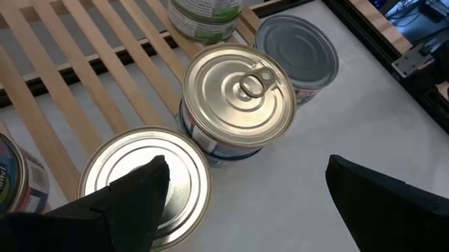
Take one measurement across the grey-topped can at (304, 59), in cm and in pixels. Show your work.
True size ~ 8.8 cm
Opposite edges: (272, 16), (324, 86)
Size in the image = sqrt((324 - 272)**2 + (86 - 16)**2) = 87 px
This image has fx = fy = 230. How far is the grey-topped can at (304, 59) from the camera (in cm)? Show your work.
Depth = focal length * true size / size in the image = 230 * 8.8 / 87 = 23.3 cm
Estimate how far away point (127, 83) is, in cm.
23.0
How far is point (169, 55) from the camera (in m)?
0.256
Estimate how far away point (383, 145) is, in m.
0.510
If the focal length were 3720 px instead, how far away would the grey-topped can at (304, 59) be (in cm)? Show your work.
Depth = focal length * true size / size in the image = 3720 * 8.8 / 87 = 376.3 cm
